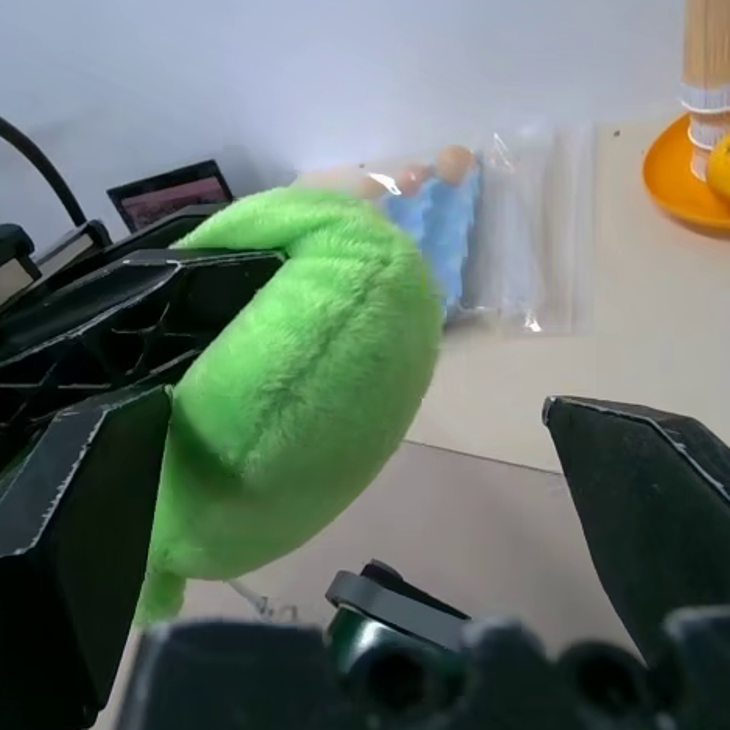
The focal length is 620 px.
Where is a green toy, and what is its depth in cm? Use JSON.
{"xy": [296, 405], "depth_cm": 9.6}
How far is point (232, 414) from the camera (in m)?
0.097
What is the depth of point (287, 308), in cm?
9.8
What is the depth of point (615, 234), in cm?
47.1
